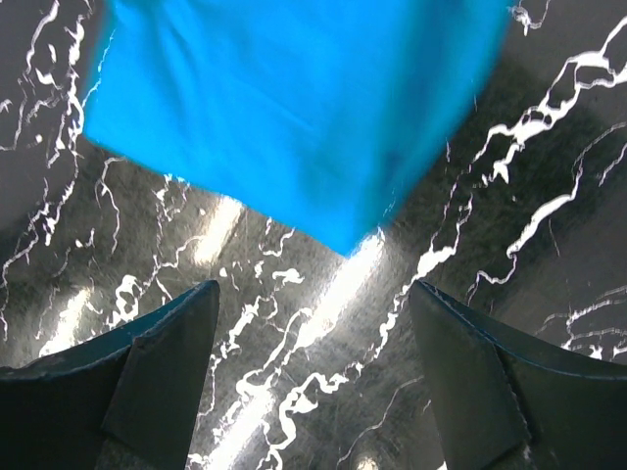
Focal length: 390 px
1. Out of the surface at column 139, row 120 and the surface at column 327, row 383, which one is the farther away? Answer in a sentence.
The surface at column 327, row 383 is further away.
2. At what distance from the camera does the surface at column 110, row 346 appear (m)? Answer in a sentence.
I'd estimate 0.084 m.
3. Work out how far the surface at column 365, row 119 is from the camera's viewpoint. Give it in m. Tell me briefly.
0.214 m from the camera.
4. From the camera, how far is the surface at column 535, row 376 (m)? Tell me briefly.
About 0.065 m.
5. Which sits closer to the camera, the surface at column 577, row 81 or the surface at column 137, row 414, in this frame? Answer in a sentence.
The surface at column 137, row 414 is nearer the lens.
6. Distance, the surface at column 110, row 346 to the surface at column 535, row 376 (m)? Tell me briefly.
About 0.085 m, straight-line.
